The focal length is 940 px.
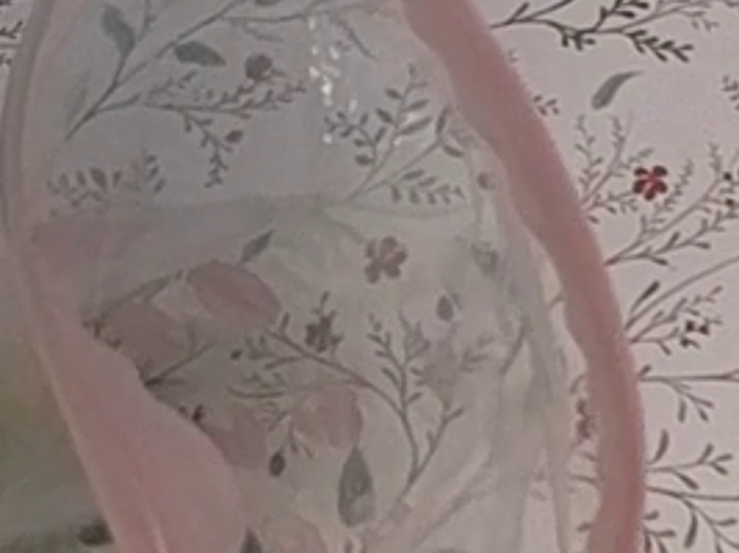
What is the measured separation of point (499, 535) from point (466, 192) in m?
0.125

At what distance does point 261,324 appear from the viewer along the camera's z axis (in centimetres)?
34.4

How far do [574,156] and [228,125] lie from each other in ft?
0.442

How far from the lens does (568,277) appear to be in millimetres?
343

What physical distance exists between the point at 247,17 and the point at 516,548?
232mm

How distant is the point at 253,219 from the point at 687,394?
0.174 meters

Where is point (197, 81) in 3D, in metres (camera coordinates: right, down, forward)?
(-0.068, -0.079, 0.370)

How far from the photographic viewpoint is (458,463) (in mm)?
333

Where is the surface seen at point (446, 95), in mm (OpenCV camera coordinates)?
(31, -69, 360)

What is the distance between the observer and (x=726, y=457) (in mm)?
324

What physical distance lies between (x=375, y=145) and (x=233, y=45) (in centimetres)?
7.3

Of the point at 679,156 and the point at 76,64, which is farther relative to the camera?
the point at 76,64

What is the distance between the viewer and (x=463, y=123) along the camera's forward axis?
1.173ft

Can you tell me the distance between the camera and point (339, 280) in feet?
1.141

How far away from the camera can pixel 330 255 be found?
0.350m

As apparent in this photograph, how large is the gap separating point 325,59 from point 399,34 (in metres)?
0.032

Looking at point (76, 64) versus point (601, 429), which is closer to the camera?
point (601, 429)

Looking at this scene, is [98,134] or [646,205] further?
[98,134]

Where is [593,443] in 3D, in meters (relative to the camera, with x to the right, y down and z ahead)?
(0.081, 0.060, 0.332)

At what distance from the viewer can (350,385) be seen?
1.107 feet

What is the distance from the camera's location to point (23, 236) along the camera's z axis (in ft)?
1.203
